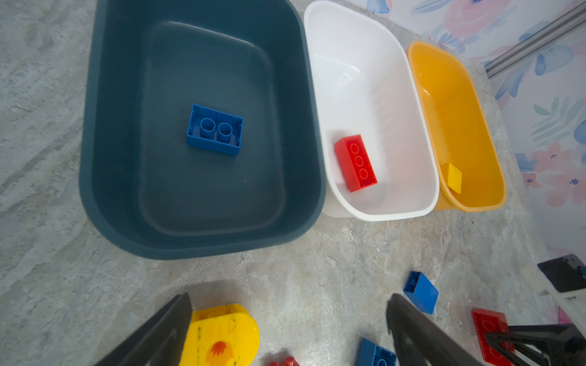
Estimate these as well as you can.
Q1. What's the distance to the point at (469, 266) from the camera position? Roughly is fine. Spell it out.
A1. thirty-four centimetres

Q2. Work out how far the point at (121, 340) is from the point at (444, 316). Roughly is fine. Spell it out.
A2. thirty-eight centimetres

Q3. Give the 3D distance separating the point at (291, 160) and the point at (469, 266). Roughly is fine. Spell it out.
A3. thirty-five centimetres

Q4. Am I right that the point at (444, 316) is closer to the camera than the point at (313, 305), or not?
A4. nope

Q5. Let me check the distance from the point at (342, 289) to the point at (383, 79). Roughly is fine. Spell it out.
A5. twenty-eight centimetres

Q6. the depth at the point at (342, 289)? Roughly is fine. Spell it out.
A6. twenty-four centimetres

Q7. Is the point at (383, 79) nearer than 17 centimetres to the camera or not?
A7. nope

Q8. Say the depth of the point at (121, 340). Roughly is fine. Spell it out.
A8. fifteen centimetres

